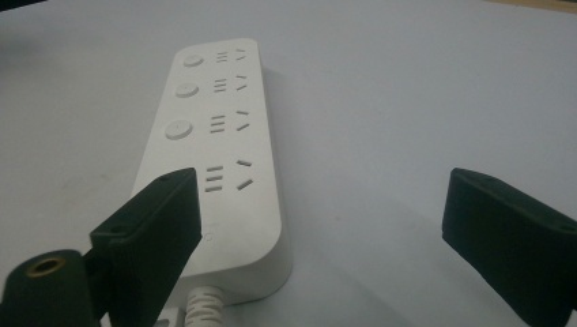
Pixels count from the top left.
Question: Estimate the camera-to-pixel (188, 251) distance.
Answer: Roughly 3.2 inches

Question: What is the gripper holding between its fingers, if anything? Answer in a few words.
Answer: Nothing, it's empty.

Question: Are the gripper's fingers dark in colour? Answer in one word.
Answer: Yes

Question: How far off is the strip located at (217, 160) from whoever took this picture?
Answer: Roughly 5.7 inches

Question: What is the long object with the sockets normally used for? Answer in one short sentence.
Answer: It is used to plug in several electrical devices at once.

